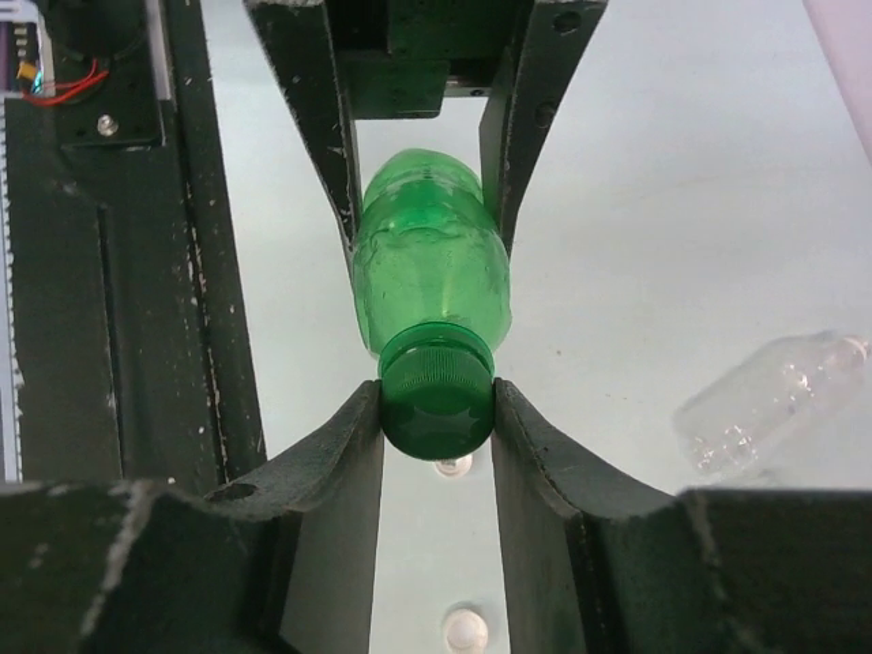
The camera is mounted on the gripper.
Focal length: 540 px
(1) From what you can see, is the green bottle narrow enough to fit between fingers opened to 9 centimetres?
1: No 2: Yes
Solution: 2
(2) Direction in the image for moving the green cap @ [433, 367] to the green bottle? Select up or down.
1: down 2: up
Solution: 2
